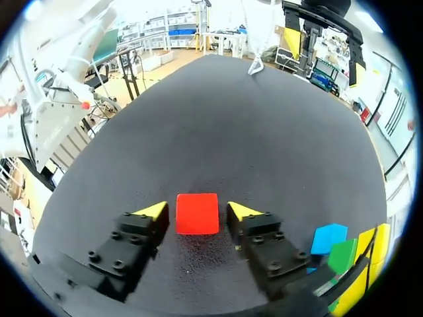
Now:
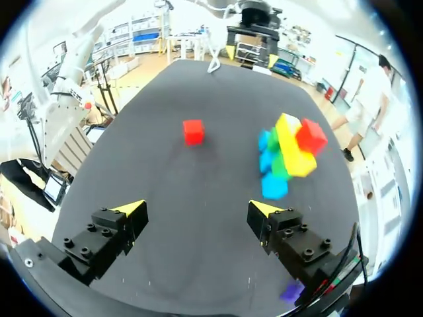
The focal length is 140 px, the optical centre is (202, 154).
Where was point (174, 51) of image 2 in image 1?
[211, 50]
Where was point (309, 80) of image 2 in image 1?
[346, 98]
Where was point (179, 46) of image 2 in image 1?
[216, 45]
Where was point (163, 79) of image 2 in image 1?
[179, 78]
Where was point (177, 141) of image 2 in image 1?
hidden
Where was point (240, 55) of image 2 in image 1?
[280, 61]
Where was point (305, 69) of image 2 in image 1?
[343, 85]
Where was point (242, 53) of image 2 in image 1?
[281, 59]
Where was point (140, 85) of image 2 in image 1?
hidden
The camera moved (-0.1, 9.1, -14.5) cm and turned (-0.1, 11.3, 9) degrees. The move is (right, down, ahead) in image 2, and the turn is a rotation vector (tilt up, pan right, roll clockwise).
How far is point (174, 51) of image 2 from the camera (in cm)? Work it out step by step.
Match in image 1: (211, 50)
Lens distortion: too large to triangulate
Depth ~ 342.3 cm
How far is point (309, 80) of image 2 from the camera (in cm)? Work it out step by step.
Match in image 1: (346, 98)
Lens distortion: too large to triangulate
Depth ~ 308.1 cm
